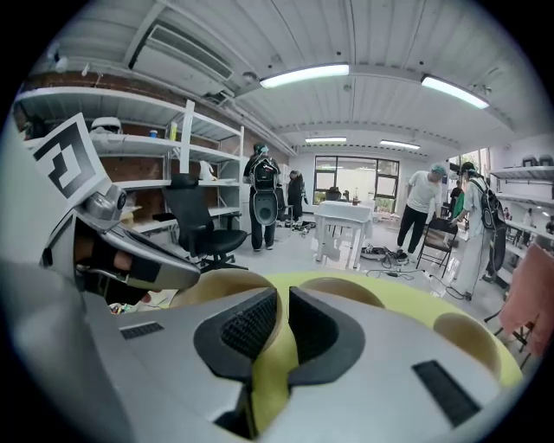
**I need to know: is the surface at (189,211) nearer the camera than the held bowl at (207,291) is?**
No

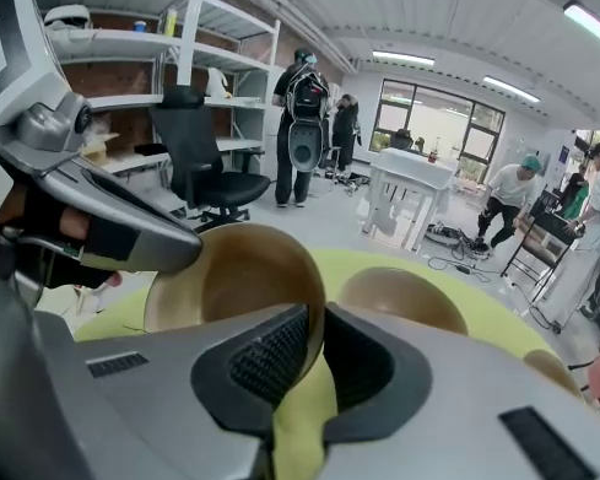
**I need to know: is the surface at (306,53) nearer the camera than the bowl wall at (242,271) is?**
No

